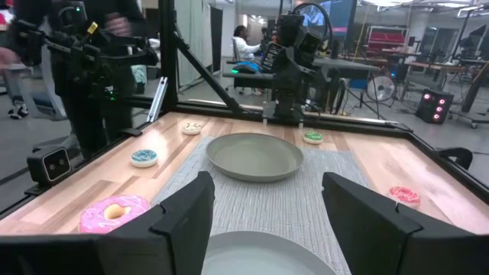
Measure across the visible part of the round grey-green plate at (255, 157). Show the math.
True size ~ 18.8 cm
Opposite edges: (207, 154), (303, 160)
Apparent size = sqrt((303 - 207)**2 + (160 - 154)**2) = 96 px
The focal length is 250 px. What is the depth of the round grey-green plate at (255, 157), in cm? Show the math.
Distance = focal length * true size / apparent size = 250 * 18.8 / 96 = 49.0 cm
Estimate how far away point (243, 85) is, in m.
1.201
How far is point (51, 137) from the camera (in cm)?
238.6
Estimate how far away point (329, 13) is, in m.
1.094
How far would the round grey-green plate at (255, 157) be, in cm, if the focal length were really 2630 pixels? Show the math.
Distance = focal length * true size / apparent size = 2630 * 18.8 / 96 = 515.0 cm
